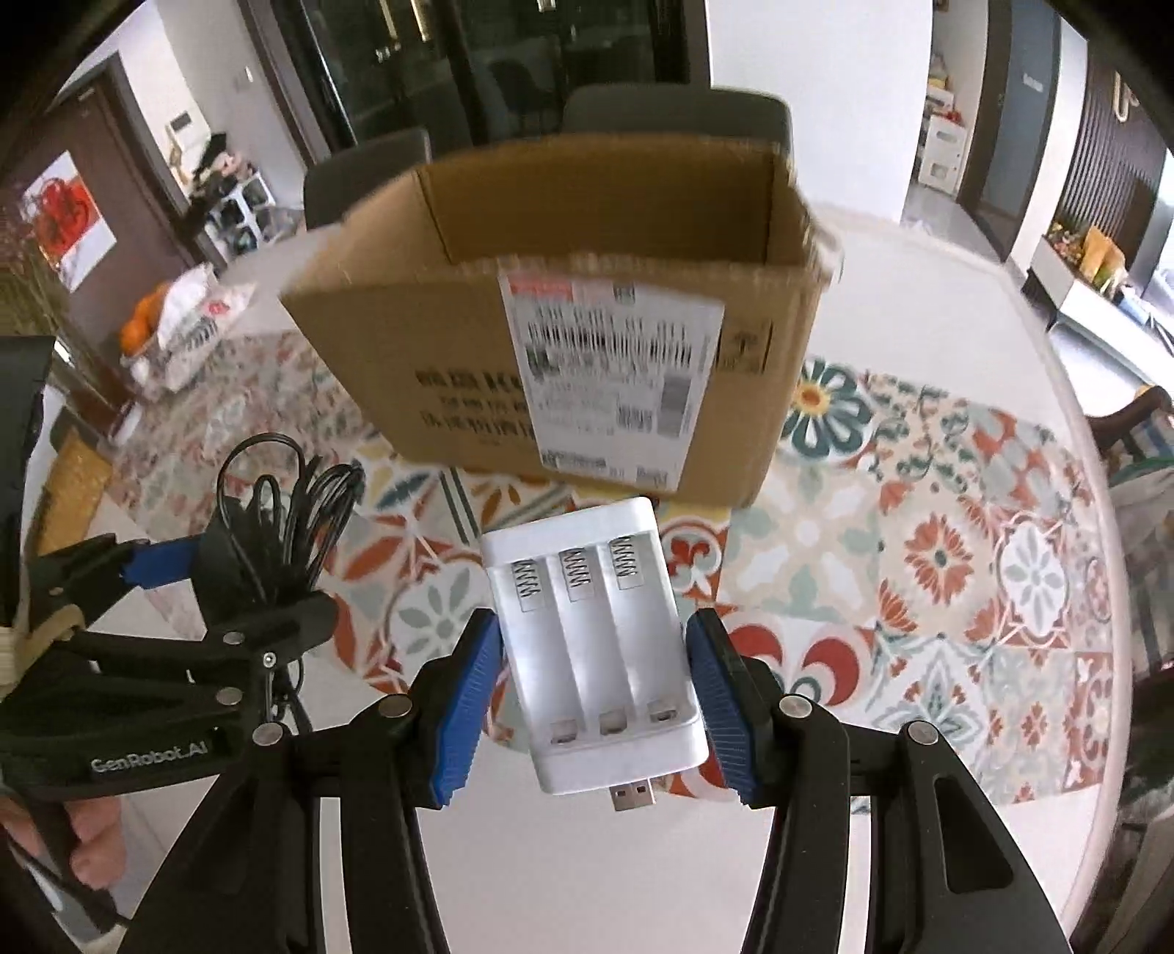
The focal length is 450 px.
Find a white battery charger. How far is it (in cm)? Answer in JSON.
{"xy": [588, 617], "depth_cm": 11.3}
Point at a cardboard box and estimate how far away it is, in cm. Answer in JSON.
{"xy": [601, 240], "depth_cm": 25.9}
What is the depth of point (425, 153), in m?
0.52
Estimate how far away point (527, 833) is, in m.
0.18
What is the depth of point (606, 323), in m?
0.15
